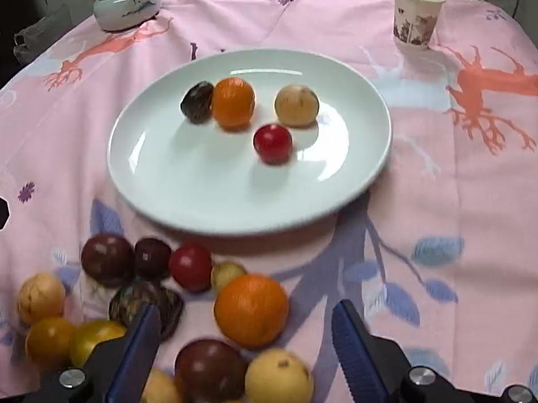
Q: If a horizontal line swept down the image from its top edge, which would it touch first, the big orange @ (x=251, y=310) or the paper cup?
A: The paper cup
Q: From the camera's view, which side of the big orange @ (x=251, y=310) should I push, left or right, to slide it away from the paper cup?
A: Right
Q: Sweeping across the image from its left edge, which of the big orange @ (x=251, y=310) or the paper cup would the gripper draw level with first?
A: The big orange
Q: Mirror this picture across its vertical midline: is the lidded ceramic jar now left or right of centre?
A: Right
